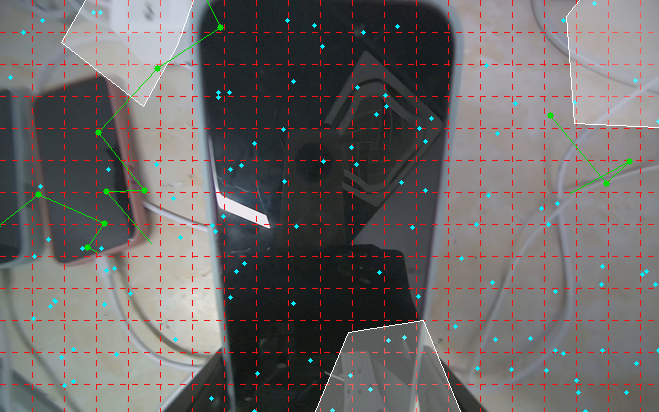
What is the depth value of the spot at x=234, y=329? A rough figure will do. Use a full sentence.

From the lens, the spot at x=234, y=329 is about 8 centimeters away.

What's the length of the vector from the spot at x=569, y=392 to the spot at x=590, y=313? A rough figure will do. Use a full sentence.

The spot at x=590, y=313 lies at a distance from the spot at x=569, y=392 of about 6 centimeters.

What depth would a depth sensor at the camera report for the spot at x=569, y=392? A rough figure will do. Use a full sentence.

The spot at x=569, y=392 has a depth from the camera of 17 centimeters.

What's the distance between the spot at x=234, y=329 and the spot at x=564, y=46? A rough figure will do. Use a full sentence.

The actual distance between the spot at x=234, y=329 and the spot at x=564, y=46 is close to 32 centimeters.

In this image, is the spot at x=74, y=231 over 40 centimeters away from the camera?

No

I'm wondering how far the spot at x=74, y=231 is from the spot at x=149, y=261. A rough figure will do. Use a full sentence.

The estimated distance from the spot at x=74, y=231 to the spot at x=149, y=261 is 6 centimeters.

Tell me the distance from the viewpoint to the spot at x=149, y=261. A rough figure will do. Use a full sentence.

The distance from the camera to the spot at x=149, y=261 is 19 centimeters.

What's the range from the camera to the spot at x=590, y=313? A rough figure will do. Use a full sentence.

Seen from the camera, the spot at x=590, y=313 lies at a depth of 18 centimeters.

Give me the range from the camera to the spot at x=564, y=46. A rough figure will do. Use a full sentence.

The estimated depth of the spot at x=564, y=46 from the camera is 20 centimeters.

